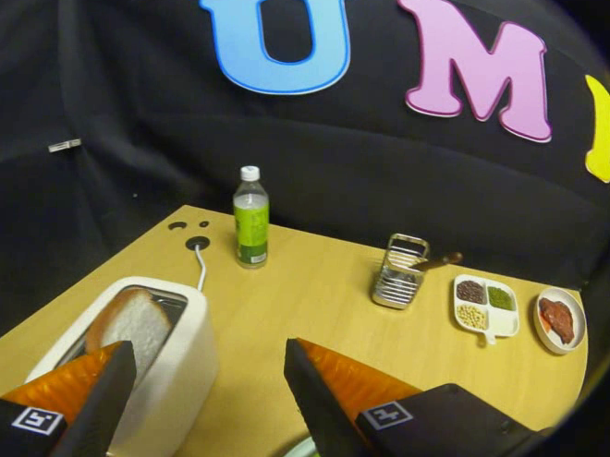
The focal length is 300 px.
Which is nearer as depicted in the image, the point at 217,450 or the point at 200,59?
the point at 217,450

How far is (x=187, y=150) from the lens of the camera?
2.358ft

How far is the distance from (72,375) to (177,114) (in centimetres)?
73.8

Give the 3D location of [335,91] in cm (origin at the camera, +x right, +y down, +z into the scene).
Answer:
(7.9, -31.3, 56.2)

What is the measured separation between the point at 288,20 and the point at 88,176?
764 millimetres

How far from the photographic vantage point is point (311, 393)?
0.11 metres

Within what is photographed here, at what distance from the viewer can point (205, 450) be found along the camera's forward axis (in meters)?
0.26

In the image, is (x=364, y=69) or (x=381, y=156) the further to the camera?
(x=381, y=156)

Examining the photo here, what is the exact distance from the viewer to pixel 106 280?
510 millimetres

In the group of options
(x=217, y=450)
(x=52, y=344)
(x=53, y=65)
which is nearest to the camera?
(x=217, y=450)

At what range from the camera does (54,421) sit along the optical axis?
4.6cm

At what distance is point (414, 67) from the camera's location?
1.612ft

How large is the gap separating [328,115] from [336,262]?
13.69 inches

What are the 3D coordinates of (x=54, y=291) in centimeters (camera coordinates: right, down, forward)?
(-75.0, 23.5, 68.0)

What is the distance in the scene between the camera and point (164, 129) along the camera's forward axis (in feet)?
2.27

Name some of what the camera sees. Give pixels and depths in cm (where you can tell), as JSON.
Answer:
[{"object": "dish", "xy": [559, 319]}, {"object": "slice", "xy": [136, 321]}, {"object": "white toaster", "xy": [176, 372], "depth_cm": 20.4}, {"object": "metal rack", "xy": [399, 271], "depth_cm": 49.3}, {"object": "desk", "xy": [261, 317], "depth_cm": 48.3}, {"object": "bottle", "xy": [251, 220], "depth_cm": 52.6}]

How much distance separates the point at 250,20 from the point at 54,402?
0.71m

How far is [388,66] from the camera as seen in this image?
1.656 ft
